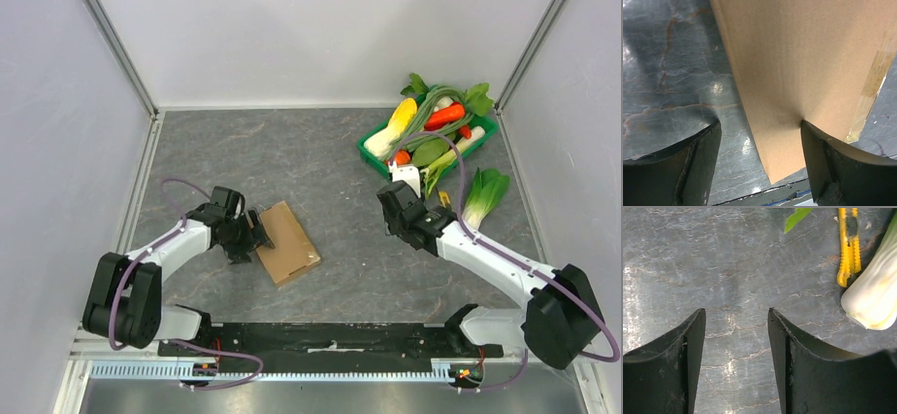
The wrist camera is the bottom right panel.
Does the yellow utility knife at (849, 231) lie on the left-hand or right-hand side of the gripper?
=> To bring the tool in line with the yellow utility knife at (849, 231), nudge it right.
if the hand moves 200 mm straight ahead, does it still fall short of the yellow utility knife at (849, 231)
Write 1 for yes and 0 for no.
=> 0
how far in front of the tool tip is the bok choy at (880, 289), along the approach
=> Counting only the direction the gripper points, the bok choy at (880, 289) is ahead of the jaw tips by 58 mm.
